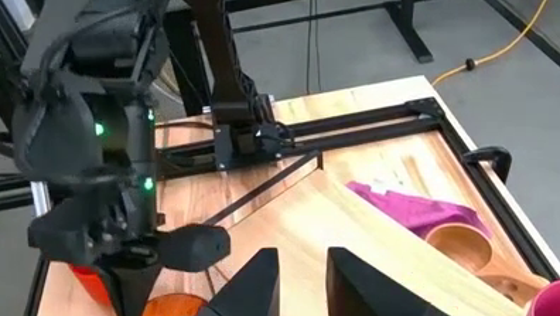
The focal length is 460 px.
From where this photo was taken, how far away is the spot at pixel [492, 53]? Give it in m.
Close to 2.66 m.
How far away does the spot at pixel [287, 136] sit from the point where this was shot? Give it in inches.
Its depth is about 35 in.
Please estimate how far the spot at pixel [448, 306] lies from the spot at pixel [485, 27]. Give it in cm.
Around 281 cm.
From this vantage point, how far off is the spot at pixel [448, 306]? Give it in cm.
That's 46 cm.
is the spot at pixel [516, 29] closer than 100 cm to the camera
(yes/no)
no
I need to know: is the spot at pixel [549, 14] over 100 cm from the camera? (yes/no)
yes
